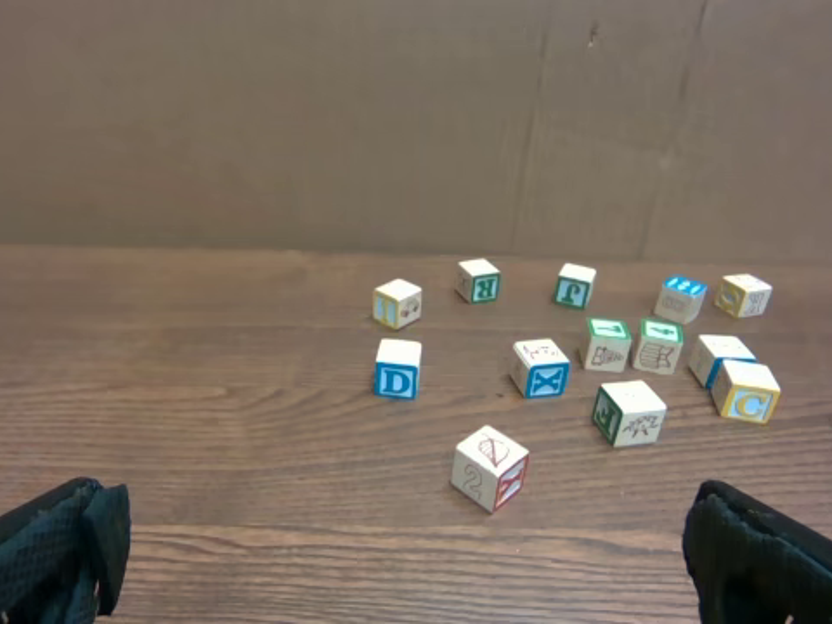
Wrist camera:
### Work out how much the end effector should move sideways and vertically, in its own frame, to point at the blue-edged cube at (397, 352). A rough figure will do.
1cm to the right; 13cm down

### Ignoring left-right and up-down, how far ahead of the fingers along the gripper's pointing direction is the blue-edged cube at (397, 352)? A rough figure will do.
28cm

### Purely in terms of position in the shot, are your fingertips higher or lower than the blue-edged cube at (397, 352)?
Lower

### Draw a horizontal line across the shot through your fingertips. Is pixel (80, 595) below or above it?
Below

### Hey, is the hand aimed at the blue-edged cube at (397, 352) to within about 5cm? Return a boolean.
False

